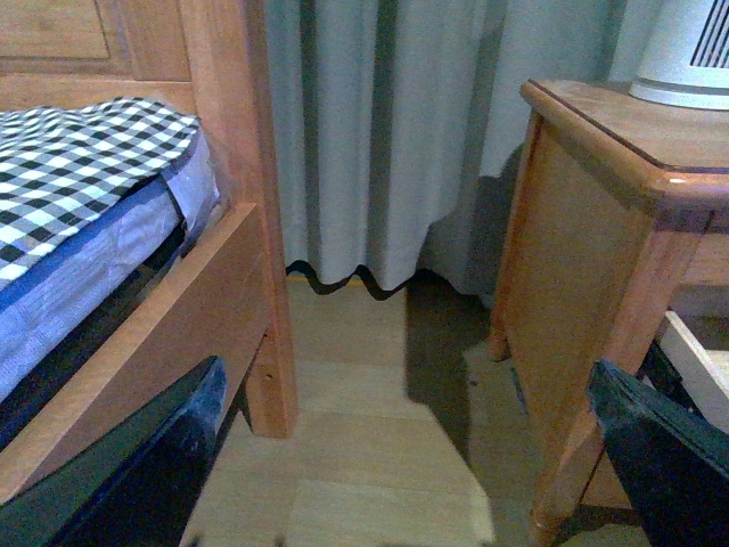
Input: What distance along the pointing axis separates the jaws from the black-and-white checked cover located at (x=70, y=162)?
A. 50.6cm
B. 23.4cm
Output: B
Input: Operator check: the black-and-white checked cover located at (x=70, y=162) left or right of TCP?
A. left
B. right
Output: A
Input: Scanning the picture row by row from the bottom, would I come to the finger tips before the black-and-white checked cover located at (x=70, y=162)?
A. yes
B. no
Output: A
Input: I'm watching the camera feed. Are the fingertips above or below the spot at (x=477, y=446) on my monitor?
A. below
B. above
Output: B
